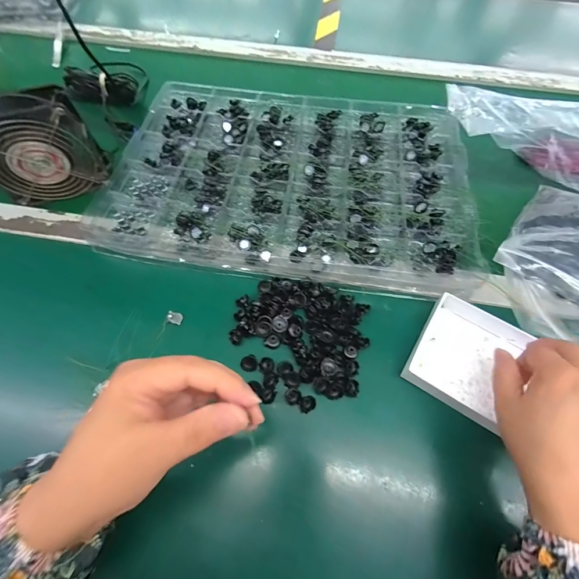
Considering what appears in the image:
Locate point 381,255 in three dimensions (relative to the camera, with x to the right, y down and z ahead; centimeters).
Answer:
(10.6, -3.9, 37.2)

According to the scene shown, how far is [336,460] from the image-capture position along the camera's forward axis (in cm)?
44.0

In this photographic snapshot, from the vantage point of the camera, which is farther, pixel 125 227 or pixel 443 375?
pixel 125 227

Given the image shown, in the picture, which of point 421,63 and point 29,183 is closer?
point 29,183

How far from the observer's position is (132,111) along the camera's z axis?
56.3cm

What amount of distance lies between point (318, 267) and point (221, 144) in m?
0.240

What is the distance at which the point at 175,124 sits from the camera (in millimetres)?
470

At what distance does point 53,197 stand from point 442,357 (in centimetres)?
51.8

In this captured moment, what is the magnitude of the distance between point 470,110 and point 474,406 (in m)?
0.419

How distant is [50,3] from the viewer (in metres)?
0.640

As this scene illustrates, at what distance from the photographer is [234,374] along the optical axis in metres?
0.182

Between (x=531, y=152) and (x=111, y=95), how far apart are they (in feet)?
2.186

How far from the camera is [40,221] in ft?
1.331

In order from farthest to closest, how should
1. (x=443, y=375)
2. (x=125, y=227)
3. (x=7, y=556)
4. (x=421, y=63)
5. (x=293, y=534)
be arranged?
1. (x=421, y=63)
2. (x=293, y=534)
3. (x=125, y=227)
4. (x=443, y=375)
5. (x=7, y=556)

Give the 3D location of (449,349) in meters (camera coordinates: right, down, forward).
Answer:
(0.164, 0.061, 0.332)

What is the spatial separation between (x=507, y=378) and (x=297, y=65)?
2.030 feet

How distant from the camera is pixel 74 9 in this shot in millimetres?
705

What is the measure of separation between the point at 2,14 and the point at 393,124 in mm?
820

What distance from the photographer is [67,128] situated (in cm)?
36.9

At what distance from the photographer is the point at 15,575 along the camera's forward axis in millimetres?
165

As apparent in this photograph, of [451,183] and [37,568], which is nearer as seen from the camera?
[37,568]

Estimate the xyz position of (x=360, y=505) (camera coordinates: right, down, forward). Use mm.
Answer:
(90, 273, 408)

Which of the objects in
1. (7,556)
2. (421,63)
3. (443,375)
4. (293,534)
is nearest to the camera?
(7,556)
